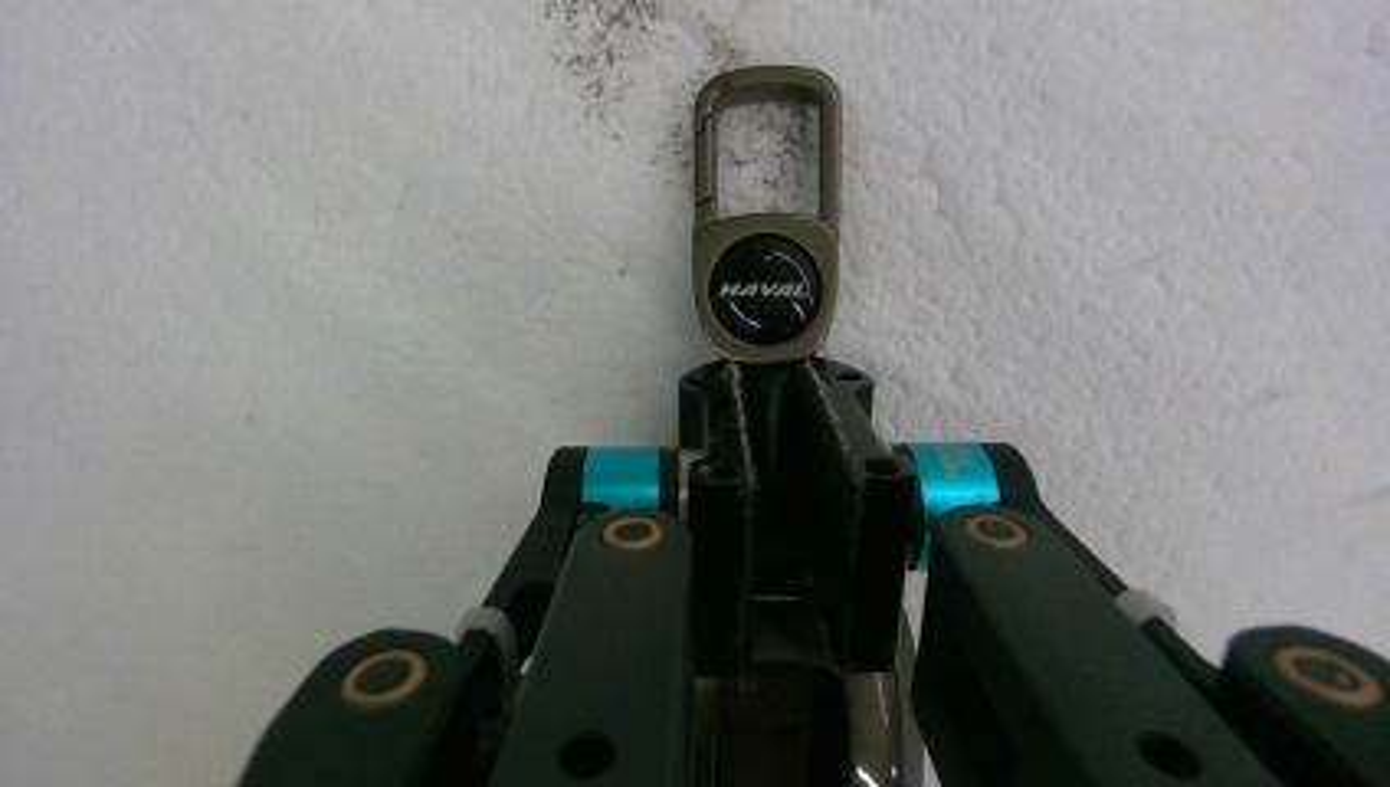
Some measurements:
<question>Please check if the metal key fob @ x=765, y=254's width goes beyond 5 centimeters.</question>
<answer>no</answer>
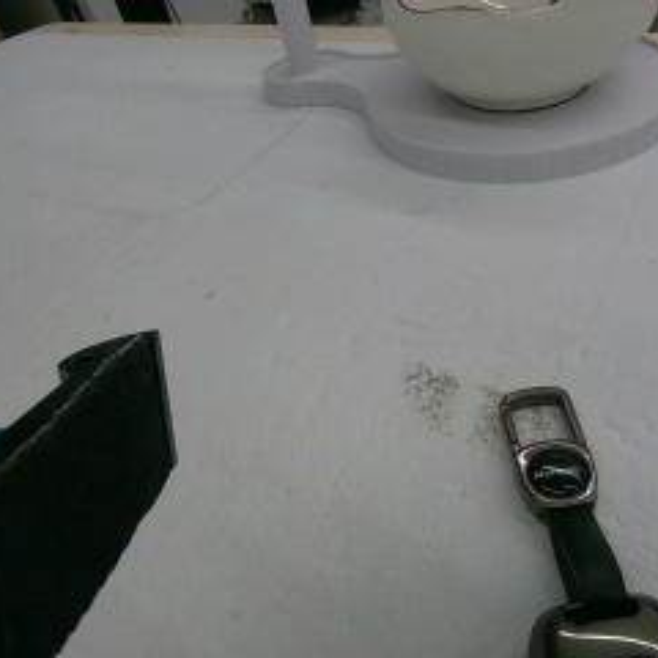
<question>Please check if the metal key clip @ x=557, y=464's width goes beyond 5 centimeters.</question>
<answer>no</answer>
